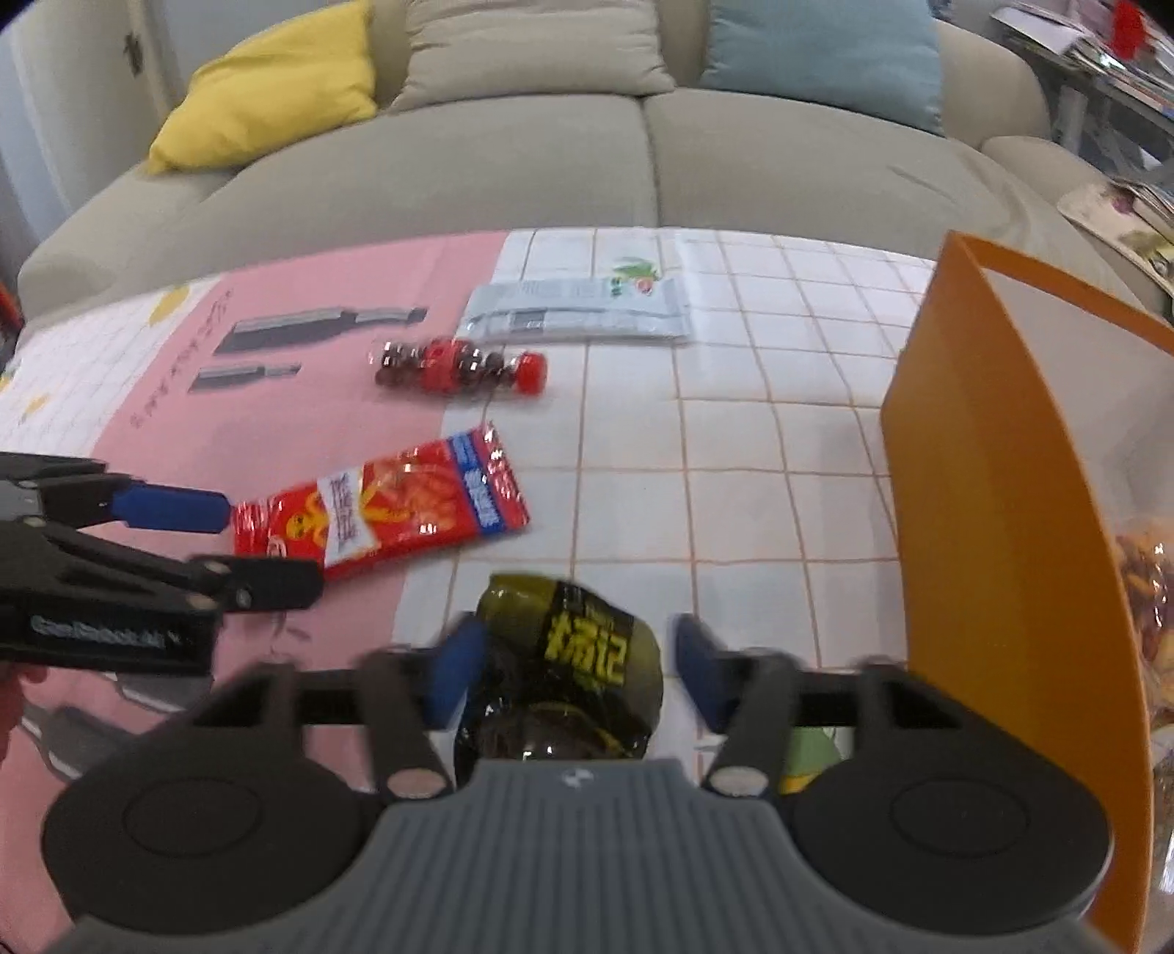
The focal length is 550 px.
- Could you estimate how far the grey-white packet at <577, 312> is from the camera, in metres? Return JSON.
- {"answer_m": 0.310}
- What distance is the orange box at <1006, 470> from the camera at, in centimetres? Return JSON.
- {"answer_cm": 13.5}
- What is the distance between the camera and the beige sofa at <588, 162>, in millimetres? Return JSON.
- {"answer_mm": 497}
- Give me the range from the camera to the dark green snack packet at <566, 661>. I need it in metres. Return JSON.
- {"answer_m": 0.125}
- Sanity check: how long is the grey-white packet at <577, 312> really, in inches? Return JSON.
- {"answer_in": 5.4}
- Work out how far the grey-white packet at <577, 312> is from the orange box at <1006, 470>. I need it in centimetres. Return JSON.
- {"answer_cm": 24.3}
